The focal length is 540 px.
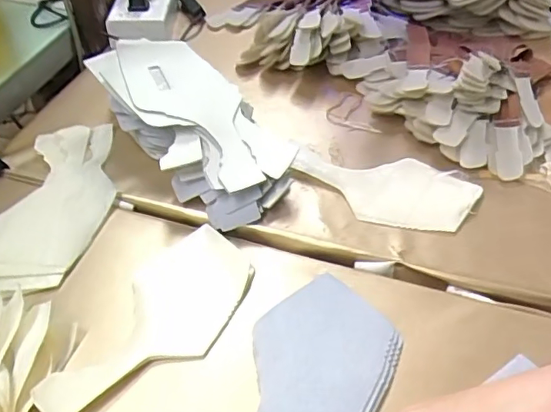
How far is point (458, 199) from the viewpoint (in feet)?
1.554

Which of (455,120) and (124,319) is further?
(455,120)

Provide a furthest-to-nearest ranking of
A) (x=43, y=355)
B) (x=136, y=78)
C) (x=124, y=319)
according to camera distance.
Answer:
(x=136, y=78), (x=124, y=319), (x=43, y=355)

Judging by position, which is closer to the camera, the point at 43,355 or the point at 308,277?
the point at 43,355

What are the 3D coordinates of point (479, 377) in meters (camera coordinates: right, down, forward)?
(0.140, 0.118, 0.371)

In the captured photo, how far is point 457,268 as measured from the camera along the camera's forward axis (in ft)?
1.411

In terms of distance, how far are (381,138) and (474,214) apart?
0.414 feet

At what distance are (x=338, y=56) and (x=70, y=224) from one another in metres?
0.339

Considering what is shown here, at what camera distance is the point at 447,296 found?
418 mm

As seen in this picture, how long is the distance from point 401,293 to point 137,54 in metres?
0.324

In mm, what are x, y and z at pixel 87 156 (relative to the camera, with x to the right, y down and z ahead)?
(-177, -47, 511)

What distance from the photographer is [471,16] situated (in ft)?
2.173

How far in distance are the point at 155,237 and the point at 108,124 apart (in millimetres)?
154

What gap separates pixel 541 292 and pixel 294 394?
8.22 inches

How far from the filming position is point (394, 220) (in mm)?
459

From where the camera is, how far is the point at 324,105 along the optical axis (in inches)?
22.90

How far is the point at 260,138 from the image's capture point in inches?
19.02

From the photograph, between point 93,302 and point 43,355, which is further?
point 93,302

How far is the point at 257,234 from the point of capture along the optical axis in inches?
18.11

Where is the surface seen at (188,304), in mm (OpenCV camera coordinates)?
(-66, 74, 411)

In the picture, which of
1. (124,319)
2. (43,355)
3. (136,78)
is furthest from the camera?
(136,78)

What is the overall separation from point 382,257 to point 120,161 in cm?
25.7

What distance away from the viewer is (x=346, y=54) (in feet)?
1.962
